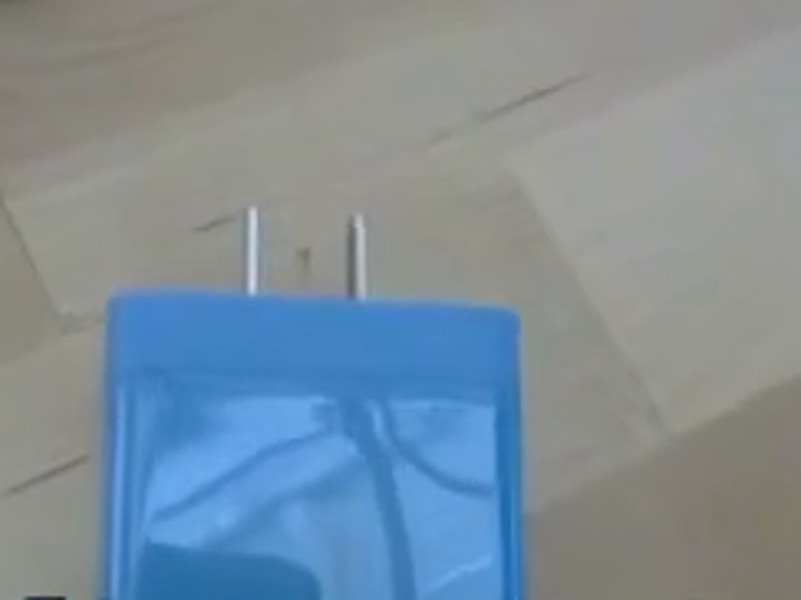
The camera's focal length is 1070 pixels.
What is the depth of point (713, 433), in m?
0.143
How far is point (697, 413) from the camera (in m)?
0.144
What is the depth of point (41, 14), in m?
0.146
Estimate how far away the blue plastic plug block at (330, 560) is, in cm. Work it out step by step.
Actual size ≈ 4.3 cm
Opposite edges: (103, 560), (522, 560)
Size in pixels = 522 - 103 = 419 px
Depth = focal length * actual size / size in pixels = 1070 * 4.3 / 419 = 11.0 cm
